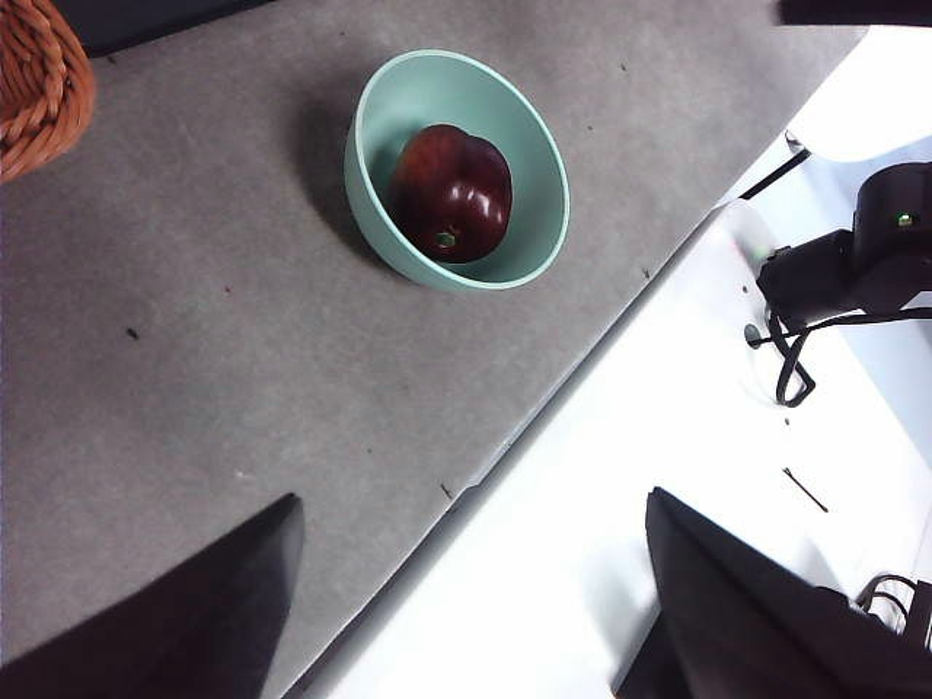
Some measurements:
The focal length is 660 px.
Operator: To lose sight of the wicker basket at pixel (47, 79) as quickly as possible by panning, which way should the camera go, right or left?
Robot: right
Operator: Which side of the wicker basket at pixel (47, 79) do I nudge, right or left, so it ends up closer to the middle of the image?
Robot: left
